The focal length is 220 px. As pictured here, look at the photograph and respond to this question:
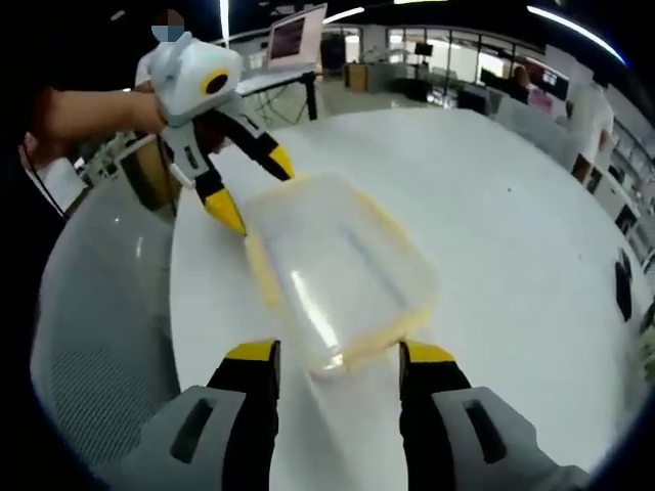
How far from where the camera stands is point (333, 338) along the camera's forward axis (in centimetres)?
16.8

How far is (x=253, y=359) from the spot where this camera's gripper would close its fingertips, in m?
0.067

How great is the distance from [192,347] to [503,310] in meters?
0.333

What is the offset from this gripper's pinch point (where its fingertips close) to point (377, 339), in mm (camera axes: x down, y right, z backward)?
(19, 22, -35)

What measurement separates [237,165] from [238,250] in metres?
0.252

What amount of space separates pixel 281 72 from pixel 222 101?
588mm

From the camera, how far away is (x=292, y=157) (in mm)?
402

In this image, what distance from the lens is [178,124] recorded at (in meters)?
0.136

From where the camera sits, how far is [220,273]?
23.3 cm

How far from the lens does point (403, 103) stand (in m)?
3.258

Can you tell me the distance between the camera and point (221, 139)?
0.646 ft

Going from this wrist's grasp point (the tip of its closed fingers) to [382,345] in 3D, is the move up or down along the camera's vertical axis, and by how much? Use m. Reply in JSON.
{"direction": "down", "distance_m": 0.024}

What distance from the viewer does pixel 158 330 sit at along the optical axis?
190mm

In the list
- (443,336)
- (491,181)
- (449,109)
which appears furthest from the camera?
(449,109)

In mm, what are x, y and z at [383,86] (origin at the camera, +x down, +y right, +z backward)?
(-3520, 1044, -3713)

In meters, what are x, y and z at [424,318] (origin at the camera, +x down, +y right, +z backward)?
(0.066, 0.082, -0.182)

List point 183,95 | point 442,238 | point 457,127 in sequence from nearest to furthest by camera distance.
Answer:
point 183,95 < point 442,238 < point 457,127

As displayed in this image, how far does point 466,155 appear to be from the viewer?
39.2cm

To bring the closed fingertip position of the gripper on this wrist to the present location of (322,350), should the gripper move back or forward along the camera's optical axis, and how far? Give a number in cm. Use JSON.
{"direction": "forward", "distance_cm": 4.2}

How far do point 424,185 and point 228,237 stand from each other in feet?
0.990

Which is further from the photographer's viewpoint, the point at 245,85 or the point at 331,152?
the point at 245,85

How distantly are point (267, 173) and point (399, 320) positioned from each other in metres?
0.332

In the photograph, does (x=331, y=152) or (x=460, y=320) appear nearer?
(x=460, y=320)

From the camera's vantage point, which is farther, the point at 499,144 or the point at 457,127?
the point at 457,127

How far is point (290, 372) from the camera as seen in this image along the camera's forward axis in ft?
0.532

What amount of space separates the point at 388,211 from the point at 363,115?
1.501ft

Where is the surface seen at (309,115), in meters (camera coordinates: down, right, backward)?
(-0.526, -0.103, -0.745)
